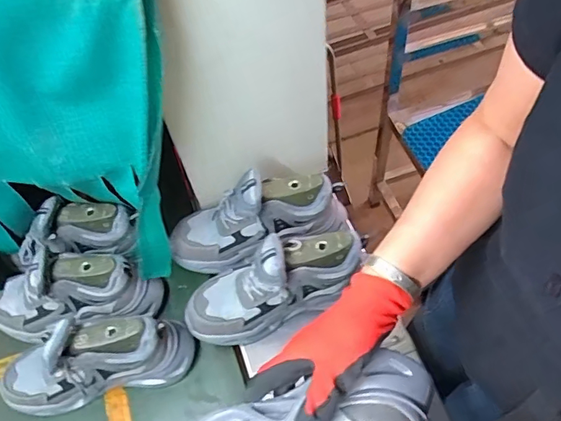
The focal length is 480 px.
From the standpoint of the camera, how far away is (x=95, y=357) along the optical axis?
2.135ft

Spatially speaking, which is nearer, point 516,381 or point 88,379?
point 516,381

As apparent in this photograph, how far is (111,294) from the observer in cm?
73.3

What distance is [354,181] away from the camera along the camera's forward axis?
5.581ft

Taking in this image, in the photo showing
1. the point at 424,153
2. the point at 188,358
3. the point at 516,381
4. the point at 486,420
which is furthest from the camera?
the point at 424,153

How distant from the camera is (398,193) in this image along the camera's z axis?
158.0 cm

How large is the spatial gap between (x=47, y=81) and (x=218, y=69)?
20.8 centimetres

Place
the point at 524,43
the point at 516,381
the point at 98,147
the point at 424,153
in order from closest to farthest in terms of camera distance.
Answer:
the point at 524,43, the point at 516,381, the point at 98,147, the point at 424,153

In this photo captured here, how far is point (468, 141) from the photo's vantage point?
0.432 meters

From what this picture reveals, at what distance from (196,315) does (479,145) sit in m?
0.445

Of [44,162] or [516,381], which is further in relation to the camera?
[44,162]

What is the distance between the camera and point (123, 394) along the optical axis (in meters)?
0.730

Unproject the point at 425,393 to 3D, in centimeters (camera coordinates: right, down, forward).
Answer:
(13.0, 16.4, 43.0)

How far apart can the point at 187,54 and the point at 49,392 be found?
0.526 m

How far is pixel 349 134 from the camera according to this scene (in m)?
1.869

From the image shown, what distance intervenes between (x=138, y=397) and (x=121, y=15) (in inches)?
21.46

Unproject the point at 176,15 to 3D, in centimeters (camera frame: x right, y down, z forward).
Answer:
(-11.6, -21.8, 52.9)

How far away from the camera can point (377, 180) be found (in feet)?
5.151

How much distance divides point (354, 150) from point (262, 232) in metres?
1.133

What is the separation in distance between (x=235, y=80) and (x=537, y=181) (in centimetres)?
45.3

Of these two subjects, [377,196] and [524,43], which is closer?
[524,43]

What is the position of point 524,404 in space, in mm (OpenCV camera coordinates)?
(209, 166, 410)

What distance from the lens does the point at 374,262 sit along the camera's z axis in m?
0.427
